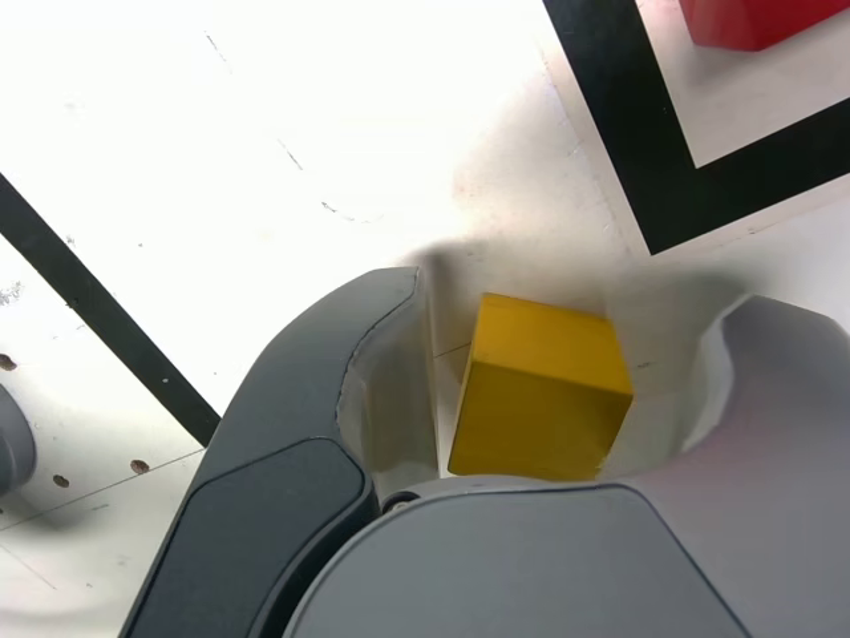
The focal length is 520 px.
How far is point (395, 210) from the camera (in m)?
0.154
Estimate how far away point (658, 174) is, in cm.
13.7
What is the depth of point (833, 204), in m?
0.133
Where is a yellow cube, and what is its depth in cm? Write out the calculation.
Pixel: (545, 386)
Opposite edges: (462, 381), (627, 409)
Size in pixels = √((627 - 462)² + (409 - 381)²) = 167 px
Physical size ≈ 4.0 cm
Distance = focal length × physical size / size in pixels = 520 × 4.0 / 167 = 12.5 cm
